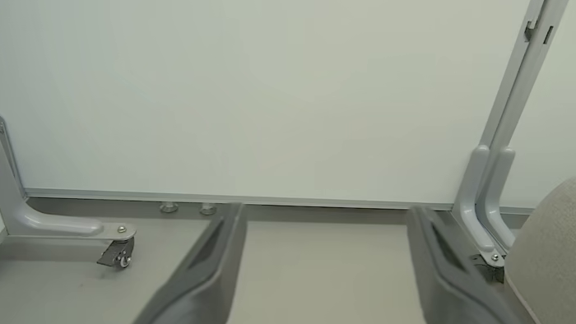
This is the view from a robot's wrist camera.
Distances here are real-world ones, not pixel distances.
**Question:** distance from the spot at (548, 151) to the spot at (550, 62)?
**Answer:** Looks like 21.9 cm.

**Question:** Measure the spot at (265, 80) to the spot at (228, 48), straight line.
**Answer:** Straight line: 8.7 cm.

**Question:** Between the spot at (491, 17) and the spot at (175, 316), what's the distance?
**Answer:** approx 84.9 cm

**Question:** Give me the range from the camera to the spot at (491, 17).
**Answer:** The camera is 75.4 cm from the spot at (491, 17).

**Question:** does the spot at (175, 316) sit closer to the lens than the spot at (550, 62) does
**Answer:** yes

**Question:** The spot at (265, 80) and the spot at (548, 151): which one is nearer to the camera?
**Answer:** the spot at (265, 80)

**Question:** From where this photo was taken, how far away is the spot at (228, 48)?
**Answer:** Somewhere near 74.7 cm.

